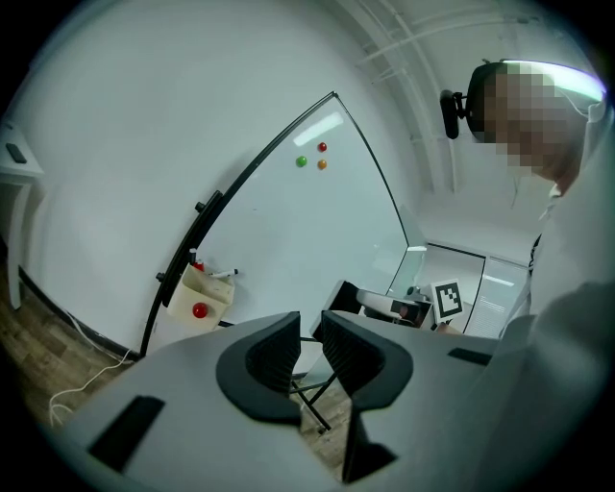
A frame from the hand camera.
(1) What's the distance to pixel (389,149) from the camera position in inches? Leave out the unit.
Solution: 48.9
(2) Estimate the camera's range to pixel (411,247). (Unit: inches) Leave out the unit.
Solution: 57.8
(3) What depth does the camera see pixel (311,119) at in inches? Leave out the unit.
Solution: 15.2
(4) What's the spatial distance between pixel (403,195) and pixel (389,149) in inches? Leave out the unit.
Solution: 22.8
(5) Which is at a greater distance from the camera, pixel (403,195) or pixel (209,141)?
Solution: pixel (403,195)
